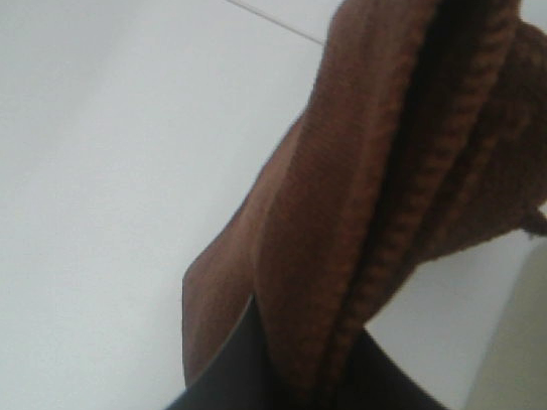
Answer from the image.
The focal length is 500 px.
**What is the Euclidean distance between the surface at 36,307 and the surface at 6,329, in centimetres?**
~2.7 centimetres.

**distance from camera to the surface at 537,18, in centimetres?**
~45.5 centimetres.

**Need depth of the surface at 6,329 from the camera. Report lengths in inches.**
~16.1 inches.

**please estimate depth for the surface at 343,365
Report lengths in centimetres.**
~8.4 centimetres.

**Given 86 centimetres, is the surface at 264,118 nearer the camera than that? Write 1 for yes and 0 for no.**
1

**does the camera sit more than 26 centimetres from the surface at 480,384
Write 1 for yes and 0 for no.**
1

